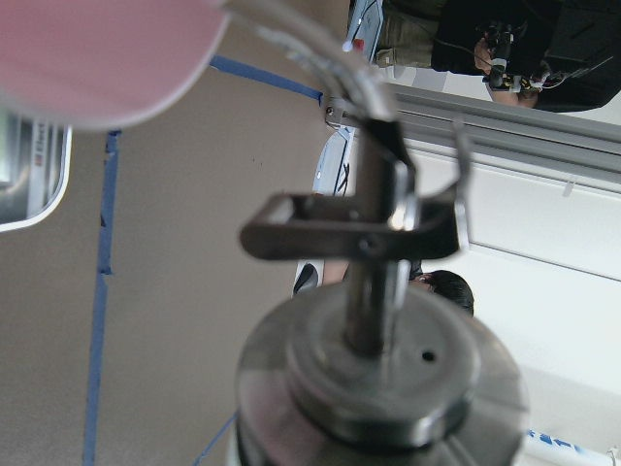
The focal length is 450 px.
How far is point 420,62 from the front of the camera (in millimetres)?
1563

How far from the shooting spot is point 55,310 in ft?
0.76

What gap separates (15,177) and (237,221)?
257mm

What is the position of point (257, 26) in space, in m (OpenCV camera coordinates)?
(-0.041, -0.155, 0.340)

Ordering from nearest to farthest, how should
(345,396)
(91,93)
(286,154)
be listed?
(91,93), (345,396), (286,154)

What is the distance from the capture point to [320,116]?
22.75 inches

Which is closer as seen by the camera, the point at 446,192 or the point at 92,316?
the point at 446,192

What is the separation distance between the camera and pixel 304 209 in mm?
161

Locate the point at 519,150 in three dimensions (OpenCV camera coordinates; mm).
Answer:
(239, -93, 515)

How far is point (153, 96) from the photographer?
0.07 metres

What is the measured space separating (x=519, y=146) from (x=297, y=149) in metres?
0.25

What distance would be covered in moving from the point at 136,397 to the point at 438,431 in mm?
260

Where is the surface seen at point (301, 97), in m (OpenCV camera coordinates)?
(-0.011, -0.148, 0.496)

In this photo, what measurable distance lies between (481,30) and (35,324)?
153.0 centimetres

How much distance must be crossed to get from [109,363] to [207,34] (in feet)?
0.86

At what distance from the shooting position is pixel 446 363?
0.505 ft

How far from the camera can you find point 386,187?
0.440ft

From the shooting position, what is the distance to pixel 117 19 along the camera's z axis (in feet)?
0.24

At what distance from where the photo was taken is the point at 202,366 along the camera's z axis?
0.43m

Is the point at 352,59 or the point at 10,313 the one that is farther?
the point at 10,313

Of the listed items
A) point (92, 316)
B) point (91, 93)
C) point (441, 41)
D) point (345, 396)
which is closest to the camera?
point (91, 93)

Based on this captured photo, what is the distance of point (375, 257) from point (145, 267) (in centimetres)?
20.8

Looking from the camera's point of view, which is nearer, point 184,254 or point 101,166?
point 101,166
